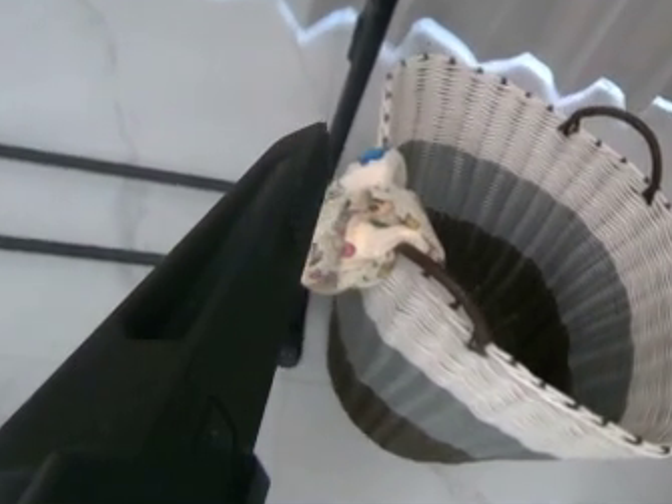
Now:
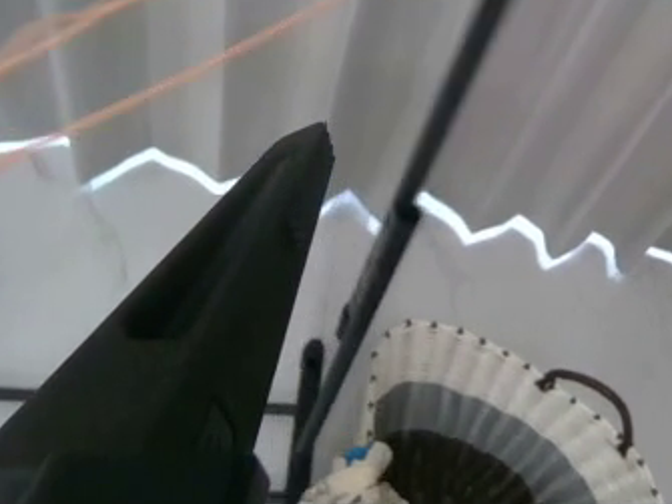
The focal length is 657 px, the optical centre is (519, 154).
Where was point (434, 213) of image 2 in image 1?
[439, 39]
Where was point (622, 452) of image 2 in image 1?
[648, 198]
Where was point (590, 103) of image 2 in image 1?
out of view
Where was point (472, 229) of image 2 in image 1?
[479, 59]
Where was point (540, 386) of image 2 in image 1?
[563, 131]
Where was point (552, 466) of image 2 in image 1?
[569, 238]
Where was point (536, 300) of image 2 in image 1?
hidden
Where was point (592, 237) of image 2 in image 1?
[601, 82]
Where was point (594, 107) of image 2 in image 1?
out of view
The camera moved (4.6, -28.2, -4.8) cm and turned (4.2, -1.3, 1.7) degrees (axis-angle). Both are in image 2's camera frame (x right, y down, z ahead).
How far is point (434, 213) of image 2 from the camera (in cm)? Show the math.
Match in image 1: (439, 39)
Lens distortion: small
Corrected for the turn = (439, 39) rotated by (-4.2, 1.3, -1.7) degrees = (452, 90)
Parallax in y = 90 - 213 = -123 px
Pixels from centre = 90 - 154 = -64 px
Depth = (focal length × move down - pixels from centre × move ahead) / parallax = (657 × (-28.2) - (-64) × (-4.8)) / (-123) = (-18527.4 - 307.2) / (-123) = -18834.6 / (-123) = 153.1 cm
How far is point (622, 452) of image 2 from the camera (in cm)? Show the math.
Match in image 1: (648, 198)
Lens distortion: small
Corrected for the turn = (648, 198) rotated by (-4.2, 1.3, -1.7) degrees = (667, 243)
Parallax in y = 243 - 452 = -209 px
Pixels from centre = 243 - 154 = 89 px
Depth = (focal length × move down - pixels from centre × move ahead) / parallax = (657 × (-28.2) - 89 × (-4.8)) / (-209) = (-18527.4 - (-427.2)) / (-209) = -18100.2 / (-209) = 86.6 cm
